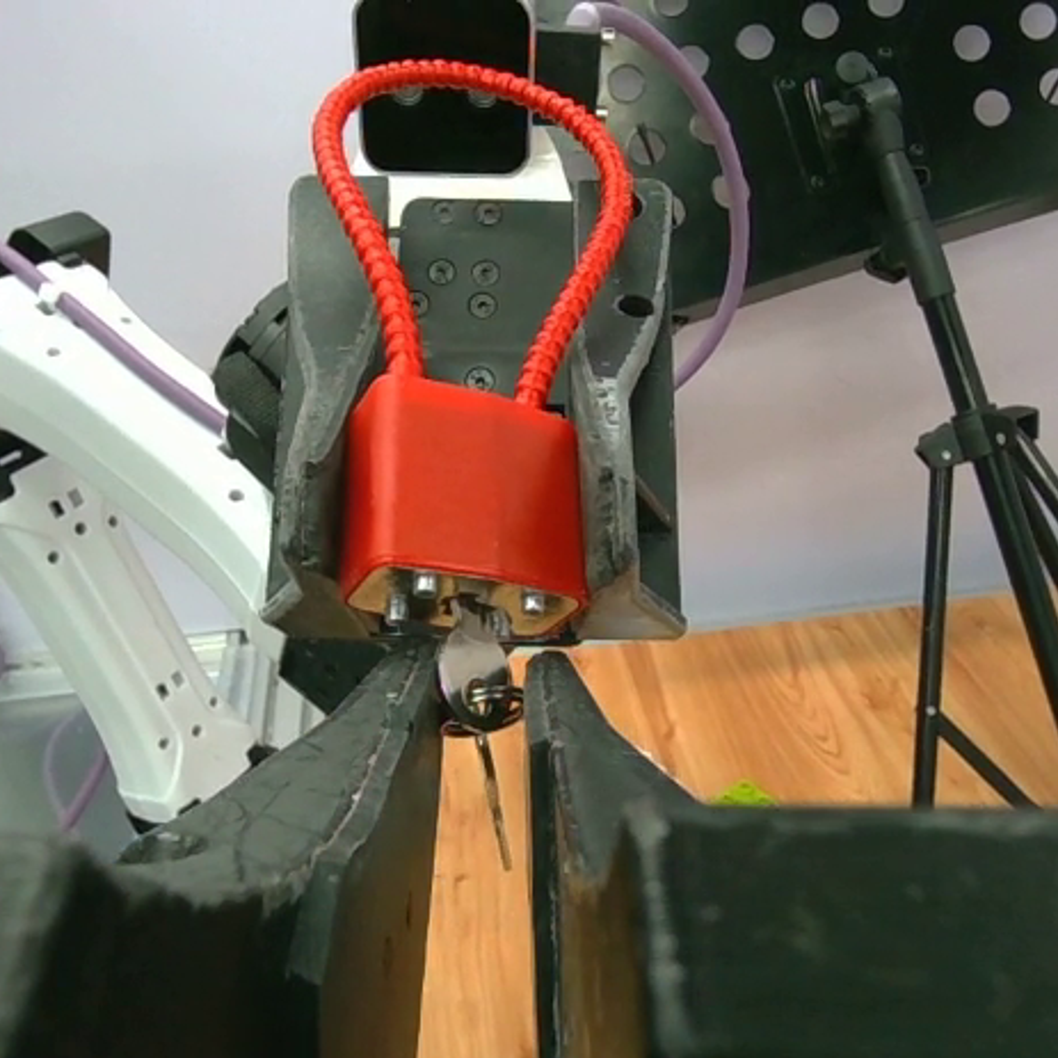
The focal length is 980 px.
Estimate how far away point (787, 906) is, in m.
0.032
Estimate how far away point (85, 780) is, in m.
0.731
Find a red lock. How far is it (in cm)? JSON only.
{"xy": [462, 458], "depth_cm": 14.2}
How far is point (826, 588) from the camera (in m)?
0.907
